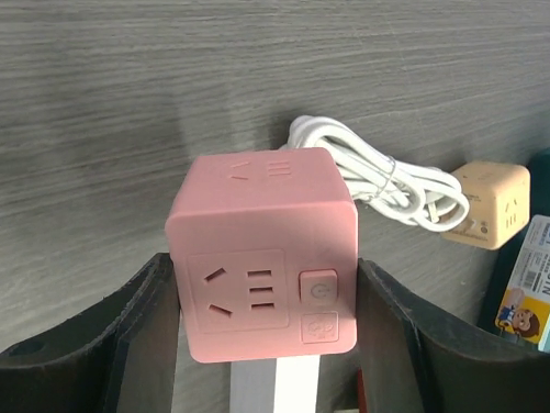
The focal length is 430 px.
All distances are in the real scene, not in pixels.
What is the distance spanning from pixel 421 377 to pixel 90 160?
175mm

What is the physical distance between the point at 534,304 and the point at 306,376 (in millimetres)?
298

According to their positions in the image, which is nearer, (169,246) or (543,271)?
(169,246)

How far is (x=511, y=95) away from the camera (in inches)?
16.93

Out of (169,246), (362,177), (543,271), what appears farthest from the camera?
(543,271)

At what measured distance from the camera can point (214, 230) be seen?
0.423 ft

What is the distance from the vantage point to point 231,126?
24.1 centimetres

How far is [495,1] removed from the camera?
384mm

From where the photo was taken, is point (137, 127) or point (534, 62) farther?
point (534, 62)

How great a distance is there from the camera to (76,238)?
7.93 inches

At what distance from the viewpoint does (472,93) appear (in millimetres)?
386

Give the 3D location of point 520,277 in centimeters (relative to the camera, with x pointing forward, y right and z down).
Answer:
(43.8, 25.4, 7.3)

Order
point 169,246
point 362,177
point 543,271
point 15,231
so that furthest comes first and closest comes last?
point 543,271
point 362,177
point 15,231
point 169,246

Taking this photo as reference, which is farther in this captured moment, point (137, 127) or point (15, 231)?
point (137, 127)

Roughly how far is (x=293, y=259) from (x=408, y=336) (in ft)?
0.184

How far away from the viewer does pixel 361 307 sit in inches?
4.81

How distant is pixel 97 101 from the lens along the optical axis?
19.7cm

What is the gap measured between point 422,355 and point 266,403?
0.597 feet

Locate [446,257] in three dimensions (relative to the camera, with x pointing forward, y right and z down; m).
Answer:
(0.406, 0.163, 0.049)

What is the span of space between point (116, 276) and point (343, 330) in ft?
0.413

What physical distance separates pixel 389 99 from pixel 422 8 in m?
0.076

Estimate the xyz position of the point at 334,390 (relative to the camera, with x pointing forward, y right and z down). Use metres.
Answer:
(0.337, 0.047, 0.145)

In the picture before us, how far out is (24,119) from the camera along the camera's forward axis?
181mm
